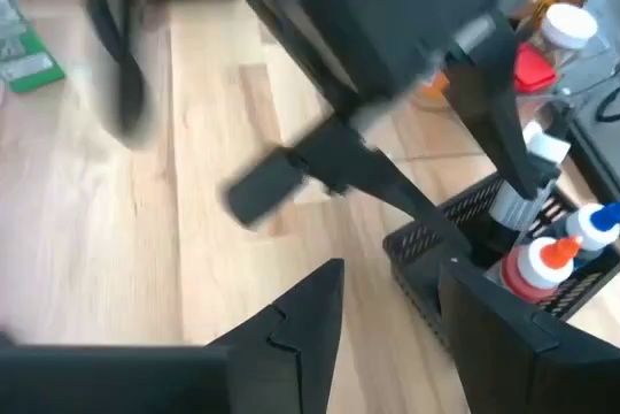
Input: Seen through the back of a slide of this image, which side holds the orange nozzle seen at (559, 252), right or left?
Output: left
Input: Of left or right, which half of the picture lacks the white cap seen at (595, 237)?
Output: left
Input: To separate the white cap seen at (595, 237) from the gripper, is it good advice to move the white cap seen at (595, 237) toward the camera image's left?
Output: no
